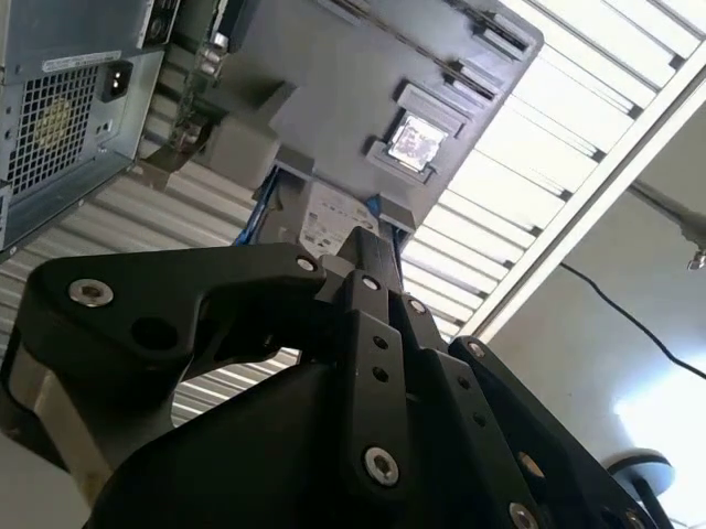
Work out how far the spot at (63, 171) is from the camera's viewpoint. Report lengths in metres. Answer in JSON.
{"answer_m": 0.277}
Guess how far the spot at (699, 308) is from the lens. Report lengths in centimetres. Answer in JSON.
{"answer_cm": 142.7}
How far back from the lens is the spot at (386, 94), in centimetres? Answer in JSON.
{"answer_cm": 32.3}
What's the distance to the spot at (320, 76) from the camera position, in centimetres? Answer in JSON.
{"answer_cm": 31.7}
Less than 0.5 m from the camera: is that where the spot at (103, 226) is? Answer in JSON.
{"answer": true}
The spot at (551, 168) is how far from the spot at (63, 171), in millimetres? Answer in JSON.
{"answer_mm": 361}
